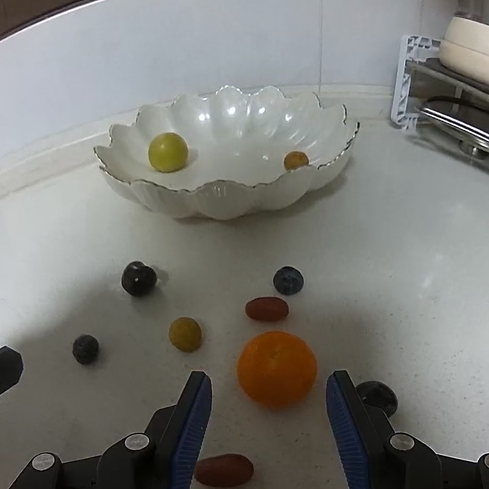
**Question:** With one ping from a sonar on the camera, would it pick up the echo off the orange near column 277, row 368 after the one off the green round fruit near column 167, row 149?
**Answer:** No

**Question:** From the camera's view, can you rule out the orange near column 277, row 368 being to the left of the green round fruit near column 167, row 149?
**Answer:** Yes

**Question:** With depth measured from the camera, does `depth(the orange near column 277, row 368) > depth(the green round fruit near column 167, row 149)` hold?
**Answer:** No

**Question:** If the green round fruit near column 167, row 149 is nudged a bit to the right in the camera view, does the horizontal gap between it and the orange near column 277, row 368 shrink?
**Answer:** Yes

